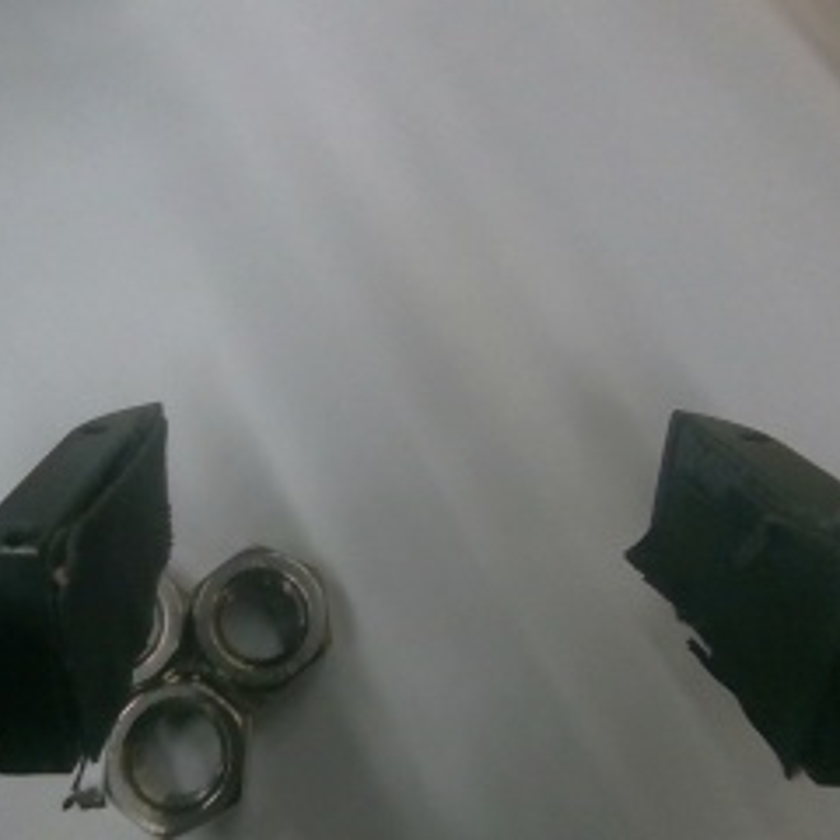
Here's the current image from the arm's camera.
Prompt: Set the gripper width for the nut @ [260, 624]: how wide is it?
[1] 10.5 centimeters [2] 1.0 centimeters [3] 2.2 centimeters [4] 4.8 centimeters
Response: 3

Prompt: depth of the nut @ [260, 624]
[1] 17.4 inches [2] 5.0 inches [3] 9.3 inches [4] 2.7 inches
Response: 2

